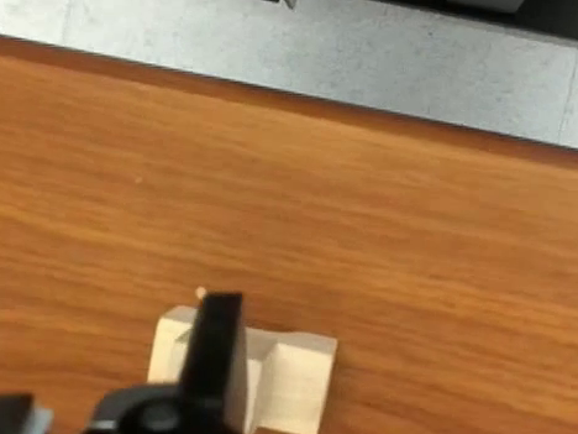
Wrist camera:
Q1. Using depth, how far is the spot at (298,385) from the surface at (409,223)? Answer in inches. Reply in plain English.
A1. roughly 2.8 inches

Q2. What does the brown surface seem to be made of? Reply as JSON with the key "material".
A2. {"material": "wood or wood-effect laminate"}

Q3. What's the depth of the spot at (298,385) in this frame? Answer in inches. Reply in plain English.
A3. It's about 12.3 inches away.

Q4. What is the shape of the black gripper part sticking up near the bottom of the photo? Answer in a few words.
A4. Long and narrow, like a bar

Q5. Give me the depth of the surface at (524,312). Answer in inches. Reply in plain English.
A5. I'd say 12.9 inches.

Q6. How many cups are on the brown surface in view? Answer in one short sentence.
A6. There are no cups in view on the brown surface.

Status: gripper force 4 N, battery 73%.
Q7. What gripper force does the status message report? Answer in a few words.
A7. 4 N

